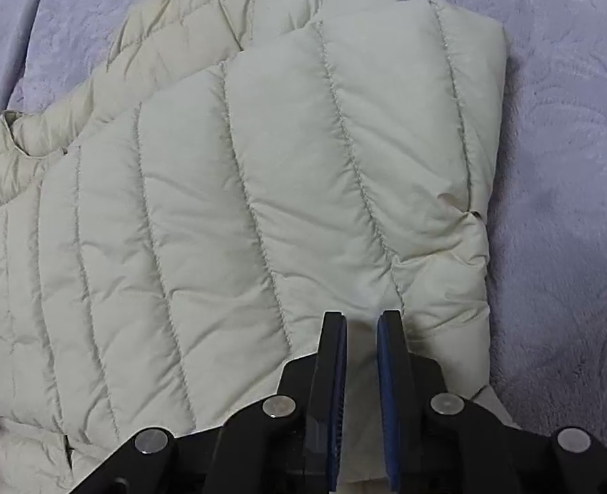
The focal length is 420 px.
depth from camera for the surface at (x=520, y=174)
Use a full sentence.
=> The surface at (x=520, y=174) lies at roughly 127 mm from the camera.
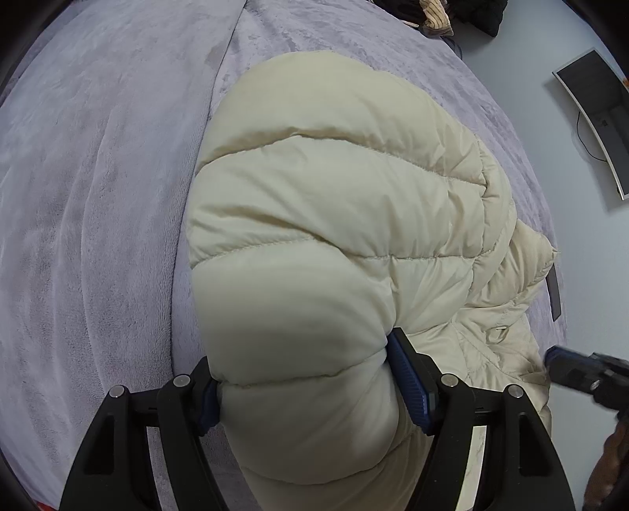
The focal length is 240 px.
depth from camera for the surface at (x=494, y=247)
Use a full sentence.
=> The surface at (x=494, y=247) lies at roughly 141 mm from the camera.
